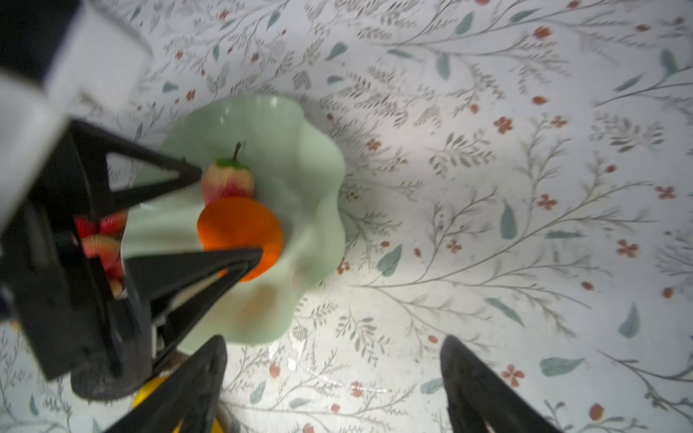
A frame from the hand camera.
<question>Which way should the gripper drift, right or left, to steer clear of the smaller orange at (236, 223)?</question>
<answer>right</answer>
<question>A gripper sweeps horizontally across the image from the right edge to the left edge. Which does it pass first, the smaller orange at (236, 223) or the red strawberry at (99, 245)?</question>
<answer>the smaller orange</answer>
<question>If a conveyor moved the red strawberry at (99, 245) sideways until it reached the gripper, would it carry the red strawberry at (99, 245) left or right in the camera image?</question>
<answer>right</answer>
